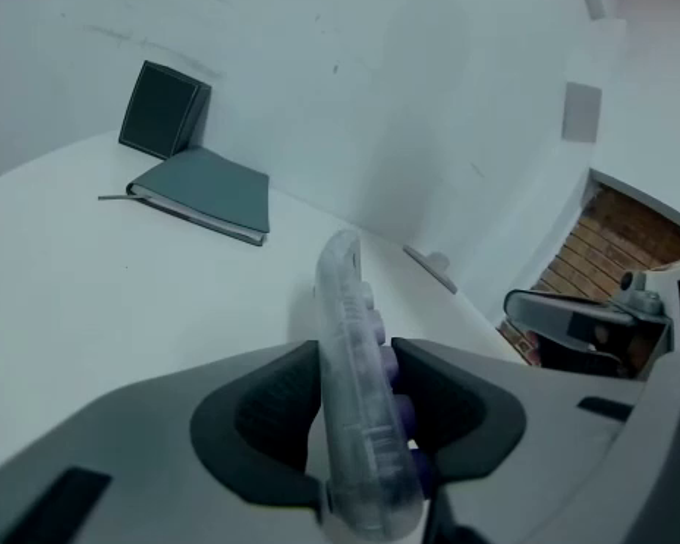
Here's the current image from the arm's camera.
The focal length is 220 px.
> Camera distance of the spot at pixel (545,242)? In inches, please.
26.7
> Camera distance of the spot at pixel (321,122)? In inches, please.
14.4
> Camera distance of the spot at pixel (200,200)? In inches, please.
8.8
